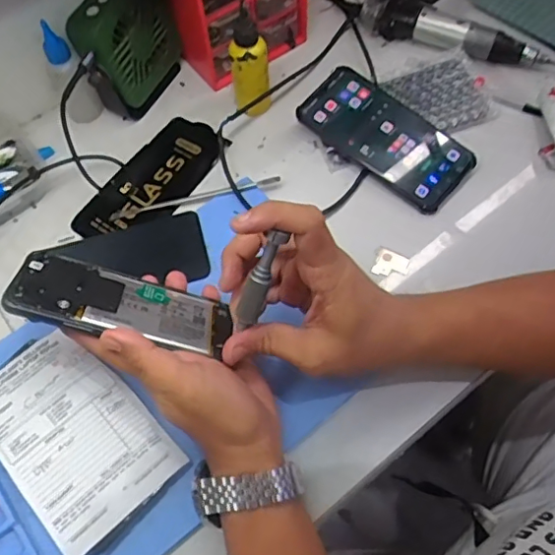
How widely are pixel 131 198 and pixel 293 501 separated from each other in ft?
1.052

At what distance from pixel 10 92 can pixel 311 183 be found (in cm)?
31.2

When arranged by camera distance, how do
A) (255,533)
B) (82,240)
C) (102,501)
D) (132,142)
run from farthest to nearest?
1. (132,142)
2. (82,240)
3. (102,501)
4. (255,533)

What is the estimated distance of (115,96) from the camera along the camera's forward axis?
1.805 feet

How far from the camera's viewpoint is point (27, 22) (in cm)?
53.6

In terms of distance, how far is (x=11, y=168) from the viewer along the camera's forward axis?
53.3 centimetres

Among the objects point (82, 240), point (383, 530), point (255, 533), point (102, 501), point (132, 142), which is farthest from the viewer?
point (383, 530)

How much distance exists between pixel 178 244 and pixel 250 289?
174 millimetres

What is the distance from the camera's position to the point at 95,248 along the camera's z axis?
1.704ft

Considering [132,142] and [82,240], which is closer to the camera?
[82,240]

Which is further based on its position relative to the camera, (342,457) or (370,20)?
(370,20)

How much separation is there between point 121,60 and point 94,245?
0.577 feet

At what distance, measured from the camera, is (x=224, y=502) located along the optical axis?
36.4 centimetres

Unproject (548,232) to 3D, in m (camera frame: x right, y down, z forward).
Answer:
(0.269, -0.044, 0.563)

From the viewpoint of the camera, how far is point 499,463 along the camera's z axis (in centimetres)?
65.2

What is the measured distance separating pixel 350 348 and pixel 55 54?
39.0 centimetres

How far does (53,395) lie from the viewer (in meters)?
0.438

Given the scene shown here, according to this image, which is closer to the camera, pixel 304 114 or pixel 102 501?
pixel 102 501

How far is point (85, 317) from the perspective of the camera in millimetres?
382

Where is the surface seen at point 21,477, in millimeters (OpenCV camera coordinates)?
(-186, 146, 411)

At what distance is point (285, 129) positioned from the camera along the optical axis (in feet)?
1.842

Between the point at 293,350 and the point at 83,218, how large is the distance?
269 millimetres

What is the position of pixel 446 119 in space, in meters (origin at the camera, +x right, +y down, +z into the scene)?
(0.168, -0.157, 0.565)
